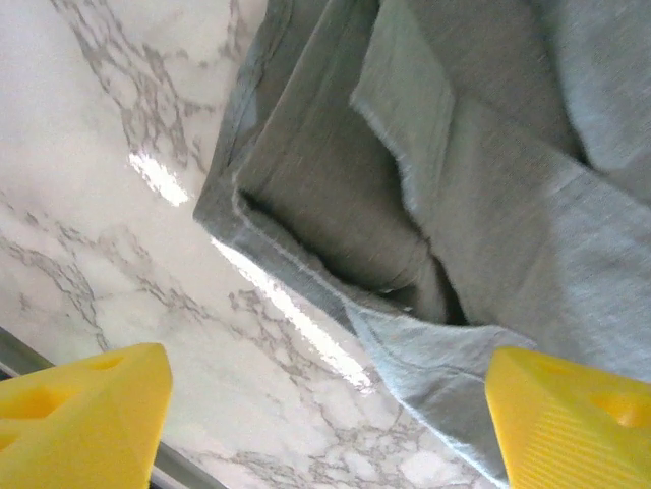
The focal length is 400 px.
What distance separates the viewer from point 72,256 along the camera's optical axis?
0.487ft

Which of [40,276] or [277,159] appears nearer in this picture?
[277,159]

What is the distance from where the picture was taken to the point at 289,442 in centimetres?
19.1

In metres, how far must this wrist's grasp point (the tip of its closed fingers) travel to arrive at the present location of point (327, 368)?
0.084

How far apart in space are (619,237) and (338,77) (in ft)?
0.405

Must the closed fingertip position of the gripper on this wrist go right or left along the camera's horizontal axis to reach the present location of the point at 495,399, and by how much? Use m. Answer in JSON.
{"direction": "right", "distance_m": 0.039}

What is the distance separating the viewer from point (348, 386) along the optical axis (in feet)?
0.590

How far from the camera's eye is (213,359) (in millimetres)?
170

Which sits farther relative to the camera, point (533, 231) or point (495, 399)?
point (533, 231)

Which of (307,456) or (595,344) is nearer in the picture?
(595,344)

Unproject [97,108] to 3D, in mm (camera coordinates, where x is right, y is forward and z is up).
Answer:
(-75, 130, 44)

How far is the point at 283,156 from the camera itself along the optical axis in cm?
9.4

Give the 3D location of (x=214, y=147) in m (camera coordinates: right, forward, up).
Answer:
(-0.038, 0.137, 0.033)

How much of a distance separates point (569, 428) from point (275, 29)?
0.410 ft

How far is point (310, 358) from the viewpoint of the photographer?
0.172m

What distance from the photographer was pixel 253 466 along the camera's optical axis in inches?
7.70

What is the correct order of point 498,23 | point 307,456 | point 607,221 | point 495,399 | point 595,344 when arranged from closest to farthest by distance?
point 495,399 → point 498,23 → point 607,221 → point 595,344 → point 307,456

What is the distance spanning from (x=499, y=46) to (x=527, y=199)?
0.053 metres

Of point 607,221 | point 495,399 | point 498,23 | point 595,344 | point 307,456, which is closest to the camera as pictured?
point 495,399

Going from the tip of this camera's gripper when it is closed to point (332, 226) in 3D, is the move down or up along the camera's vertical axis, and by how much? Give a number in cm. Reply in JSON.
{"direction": "up", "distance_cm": 3.4}

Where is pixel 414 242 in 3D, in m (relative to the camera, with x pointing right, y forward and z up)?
(0.025, 0.108, 0.000)

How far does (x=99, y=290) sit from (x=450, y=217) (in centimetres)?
13.5

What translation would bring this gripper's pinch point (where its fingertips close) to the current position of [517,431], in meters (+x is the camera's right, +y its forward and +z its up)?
(0.039, -0.014, -0.009)

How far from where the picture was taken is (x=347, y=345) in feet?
0.561

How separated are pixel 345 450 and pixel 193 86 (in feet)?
0.576

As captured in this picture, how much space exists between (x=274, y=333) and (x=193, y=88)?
0.323 ft

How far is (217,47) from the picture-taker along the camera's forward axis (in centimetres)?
12.5
